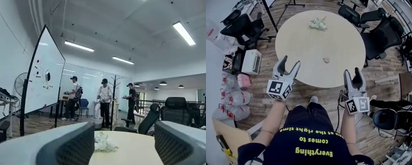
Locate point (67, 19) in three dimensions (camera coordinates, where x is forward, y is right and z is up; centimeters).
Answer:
(344.0, -149.9, 242.4)

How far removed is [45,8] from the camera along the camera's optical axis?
2.624 m

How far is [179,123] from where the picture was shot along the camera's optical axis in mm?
1097

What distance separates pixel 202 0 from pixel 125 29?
9.372 ft

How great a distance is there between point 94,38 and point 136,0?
8.376ft

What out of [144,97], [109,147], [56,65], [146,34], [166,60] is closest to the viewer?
[109,147]

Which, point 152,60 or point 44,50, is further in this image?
point 152,60

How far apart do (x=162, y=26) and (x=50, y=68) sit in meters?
3.642

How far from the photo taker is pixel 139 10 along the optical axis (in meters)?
2.369

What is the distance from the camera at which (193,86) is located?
3.267 meters

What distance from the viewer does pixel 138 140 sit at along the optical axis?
2.497 feet

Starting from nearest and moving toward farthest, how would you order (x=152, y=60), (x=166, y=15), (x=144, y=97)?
(x=166, y=15) → (x=152, y=60) → (x=144, y=97)

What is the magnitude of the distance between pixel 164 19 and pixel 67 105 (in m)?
4.789

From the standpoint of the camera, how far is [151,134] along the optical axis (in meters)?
1.149

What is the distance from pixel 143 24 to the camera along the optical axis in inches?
115.05

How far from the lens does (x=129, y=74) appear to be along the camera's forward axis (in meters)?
5.971

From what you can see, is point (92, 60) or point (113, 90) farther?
point (92, 60)

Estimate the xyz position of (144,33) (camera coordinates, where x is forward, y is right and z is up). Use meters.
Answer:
(3.393, 1.627, 2.031)

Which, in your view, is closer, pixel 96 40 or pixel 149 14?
pixel 149 14

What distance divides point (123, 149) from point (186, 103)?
1193mm

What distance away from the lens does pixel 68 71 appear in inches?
188.17

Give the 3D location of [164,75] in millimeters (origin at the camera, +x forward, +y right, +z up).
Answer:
(4082, 2970, 321)

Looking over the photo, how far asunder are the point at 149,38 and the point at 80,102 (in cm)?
423.9
